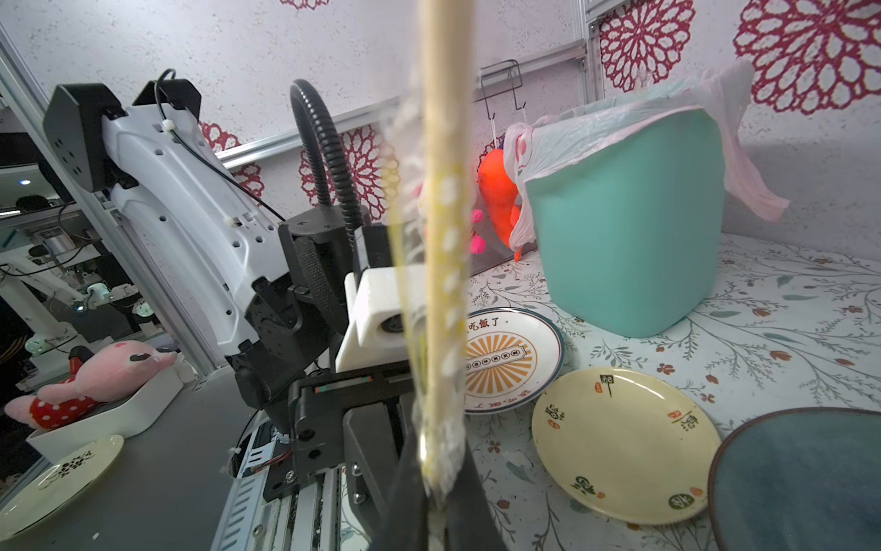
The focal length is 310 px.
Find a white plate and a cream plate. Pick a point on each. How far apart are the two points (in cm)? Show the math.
White plate: at (515, 347), depth ≈ 44.6 cm
Cream plate: at (625, 439), depth ≈ 29.3 cm
Gap across the image ≈ 8.1 cm
Depth gap = 44.6 - 29.3 = 15.3 cm
Distance = sqrt(gap across the image^2 + depth gap^2) = sqrt(8.1^2 + 15.3^2) = 17.3 cm
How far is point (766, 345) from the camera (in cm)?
33.8
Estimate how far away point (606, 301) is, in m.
0.400
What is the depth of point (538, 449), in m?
0.296
